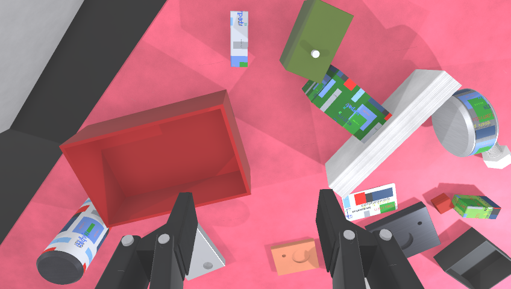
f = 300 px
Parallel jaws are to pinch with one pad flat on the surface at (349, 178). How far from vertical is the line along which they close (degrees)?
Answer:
15 deg
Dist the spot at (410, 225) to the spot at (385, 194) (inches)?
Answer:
2.8 in
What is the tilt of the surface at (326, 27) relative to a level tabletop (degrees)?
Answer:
0 deg
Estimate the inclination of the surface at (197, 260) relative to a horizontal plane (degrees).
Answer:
0 deg
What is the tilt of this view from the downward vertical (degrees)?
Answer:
24 deg
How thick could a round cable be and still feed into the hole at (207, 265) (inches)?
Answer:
0.7 in
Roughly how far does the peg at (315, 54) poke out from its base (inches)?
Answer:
0.3 in
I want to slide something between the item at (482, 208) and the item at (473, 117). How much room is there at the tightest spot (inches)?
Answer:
4.2 in
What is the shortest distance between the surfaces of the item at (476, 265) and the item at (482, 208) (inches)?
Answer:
1.7 in
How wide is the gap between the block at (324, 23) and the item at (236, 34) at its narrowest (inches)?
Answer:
1.6 in
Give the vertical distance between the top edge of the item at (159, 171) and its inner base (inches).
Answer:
2.6 in
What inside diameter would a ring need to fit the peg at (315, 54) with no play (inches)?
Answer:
0.3 in
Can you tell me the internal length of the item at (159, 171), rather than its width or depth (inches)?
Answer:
7.6 in
